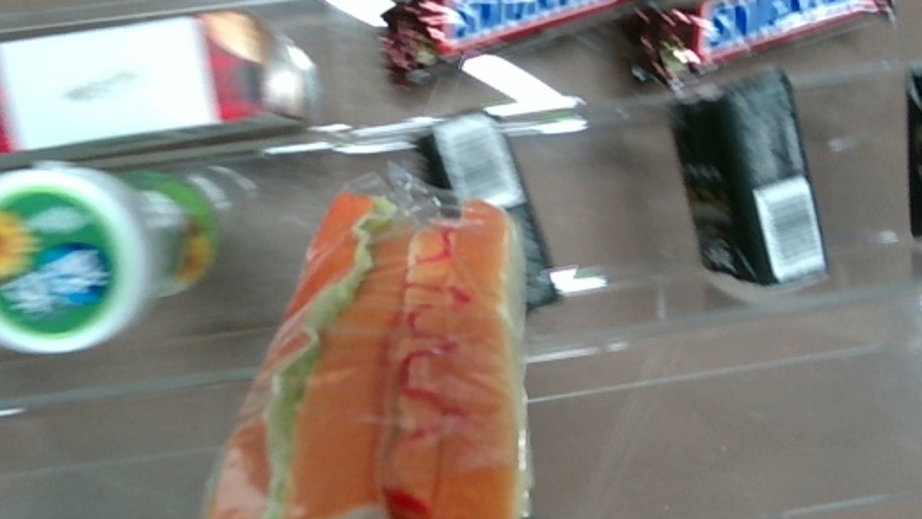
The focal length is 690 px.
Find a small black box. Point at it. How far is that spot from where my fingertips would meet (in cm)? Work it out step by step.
Where the fingertips would meet: at (416, 483), depth: about 15.5 cm
Small black box: at (738, 135), depth: about 23.6 cm
Ahead = object depth - fingertip depth = 23.6 - 15.5 = 8.1 cm
Right of the fingertips: about 10.6 cm
Down from the fingertips: about -9.2 cm
Total distance = sqrt(ahead^2 + right^2 + down^2) = sqrt(8.1^2 + 10.6^2 + (-9.2)^2) = 16.2 cm
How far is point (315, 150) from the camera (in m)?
0.358
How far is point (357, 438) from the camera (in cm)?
9.7
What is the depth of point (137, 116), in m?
0.252
